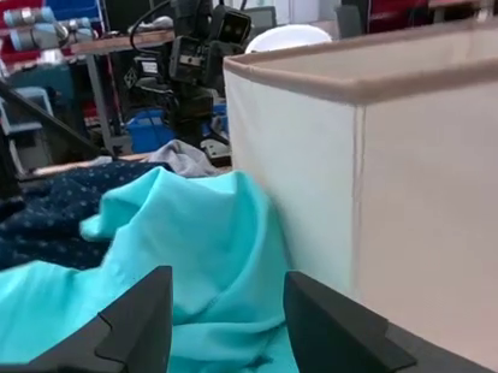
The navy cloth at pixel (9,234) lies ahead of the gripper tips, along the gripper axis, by 19.9 centimeters.
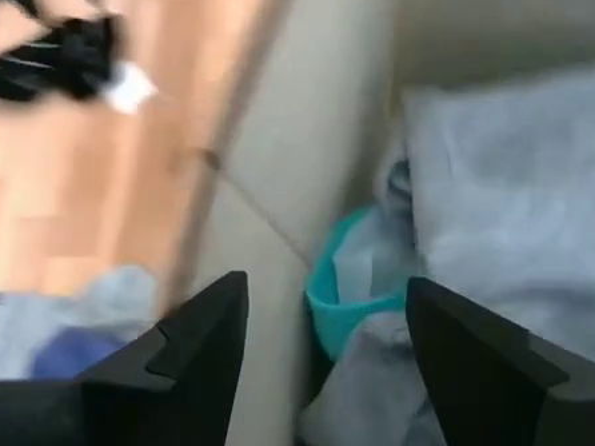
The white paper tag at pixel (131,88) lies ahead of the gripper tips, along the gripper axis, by 29.8 centimeters.
